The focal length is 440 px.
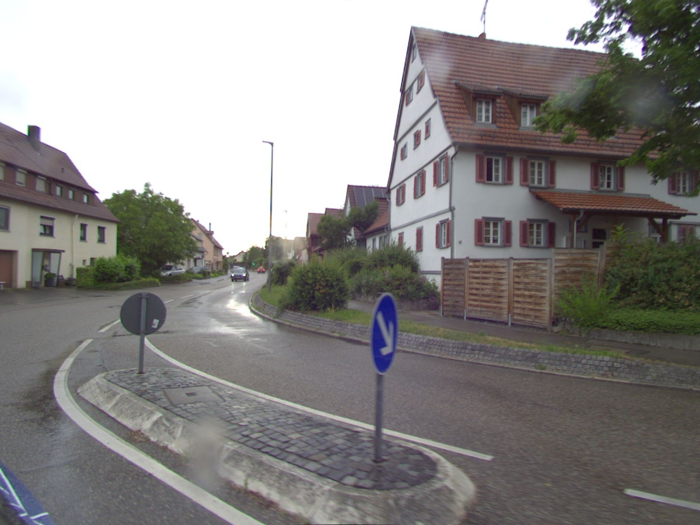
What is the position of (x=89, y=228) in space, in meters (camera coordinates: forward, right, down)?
(32.80, -19.61, -2.51)

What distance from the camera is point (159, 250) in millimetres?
43510

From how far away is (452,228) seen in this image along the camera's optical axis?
54.4 feet

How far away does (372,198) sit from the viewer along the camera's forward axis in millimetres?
38603

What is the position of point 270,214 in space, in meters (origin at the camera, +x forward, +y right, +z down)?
(23.81, -4.35, -2.57)

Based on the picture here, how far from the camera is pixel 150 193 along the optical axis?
45.4m

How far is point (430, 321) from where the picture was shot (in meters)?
13.5

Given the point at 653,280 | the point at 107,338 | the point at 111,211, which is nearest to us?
the point at 653,280

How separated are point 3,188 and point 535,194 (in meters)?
28.5

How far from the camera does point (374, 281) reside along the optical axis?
18516mm

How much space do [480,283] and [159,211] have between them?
39445 millimetres

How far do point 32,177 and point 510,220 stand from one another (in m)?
28.9

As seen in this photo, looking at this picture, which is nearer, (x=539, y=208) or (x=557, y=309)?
(x=557, y=309)

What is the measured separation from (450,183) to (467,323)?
18.5 feet

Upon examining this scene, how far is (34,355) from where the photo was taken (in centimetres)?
841

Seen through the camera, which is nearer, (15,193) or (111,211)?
(15,193)

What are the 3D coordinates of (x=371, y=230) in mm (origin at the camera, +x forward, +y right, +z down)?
(30519, 1528, -2186)

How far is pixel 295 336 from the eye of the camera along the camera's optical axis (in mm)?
14910

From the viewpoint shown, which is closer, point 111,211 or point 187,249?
point 111,211

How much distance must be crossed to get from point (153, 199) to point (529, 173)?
3903 centimetres

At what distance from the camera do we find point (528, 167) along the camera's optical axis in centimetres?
1699

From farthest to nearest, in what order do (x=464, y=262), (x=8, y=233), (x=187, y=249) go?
1. (x=187, y=249)
2. (x=8, y=233)
3. (x=464, y=262)

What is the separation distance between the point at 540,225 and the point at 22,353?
16.9 meters
